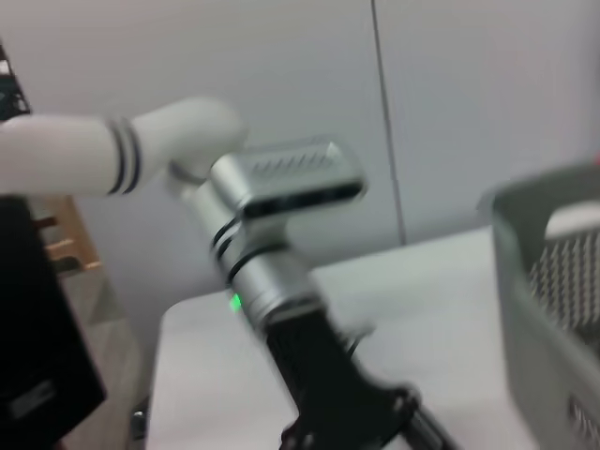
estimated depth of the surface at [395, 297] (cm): 64.3
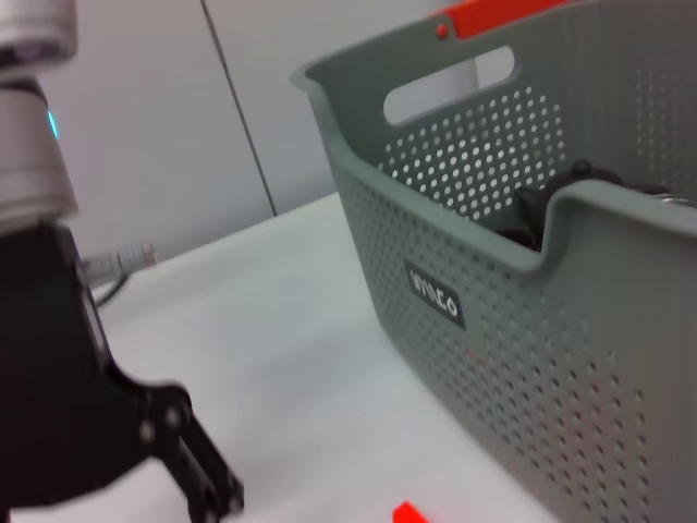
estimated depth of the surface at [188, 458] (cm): 27.7
